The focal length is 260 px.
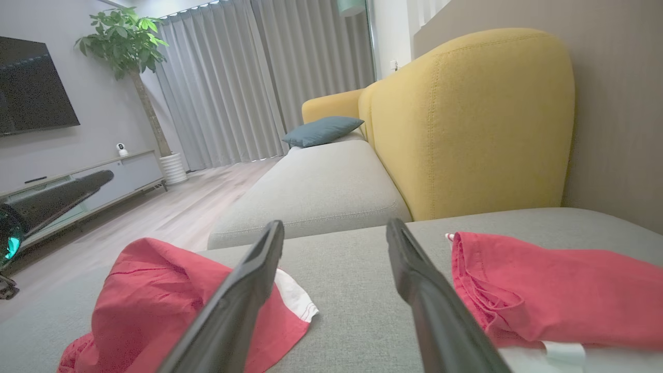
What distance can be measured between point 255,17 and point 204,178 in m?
2.185

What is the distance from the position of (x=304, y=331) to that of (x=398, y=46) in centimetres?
220.0

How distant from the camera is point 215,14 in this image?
10.577 ft

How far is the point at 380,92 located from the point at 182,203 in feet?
6.783

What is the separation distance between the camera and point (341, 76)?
3.461 meters

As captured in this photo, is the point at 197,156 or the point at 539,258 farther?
the point at 197,156

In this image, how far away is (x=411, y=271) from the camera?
0.267ft

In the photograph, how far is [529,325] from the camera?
19.1 centimetres

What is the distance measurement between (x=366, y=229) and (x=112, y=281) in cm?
37.0

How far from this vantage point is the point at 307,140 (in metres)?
1.669

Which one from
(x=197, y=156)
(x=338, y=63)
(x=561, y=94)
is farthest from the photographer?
(x=197, y=156)

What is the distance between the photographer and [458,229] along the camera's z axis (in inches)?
16.07

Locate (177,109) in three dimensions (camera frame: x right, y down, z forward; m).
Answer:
(-2.240, -1.434, 3.677)

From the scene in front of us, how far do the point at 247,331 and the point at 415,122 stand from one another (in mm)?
560

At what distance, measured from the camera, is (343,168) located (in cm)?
94.8

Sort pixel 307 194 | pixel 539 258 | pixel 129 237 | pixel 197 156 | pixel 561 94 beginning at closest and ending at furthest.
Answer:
pixel 539 258 < pixel 561 94 < pixel 307 194 < pixel 129 237 < pixel 197 156

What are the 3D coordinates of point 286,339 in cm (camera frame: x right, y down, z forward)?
(-4.5, 13.1, 25.2)

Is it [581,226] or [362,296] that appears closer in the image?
[362,296]

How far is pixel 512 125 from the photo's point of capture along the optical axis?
477 mm

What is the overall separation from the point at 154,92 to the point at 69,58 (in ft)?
3.638

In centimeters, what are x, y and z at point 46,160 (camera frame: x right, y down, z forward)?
(-238.4, -39.0, 202.5)

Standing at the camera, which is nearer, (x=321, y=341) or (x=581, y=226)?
(x=321, y=341)

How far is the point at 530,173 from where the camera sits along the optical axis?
0.512 meters
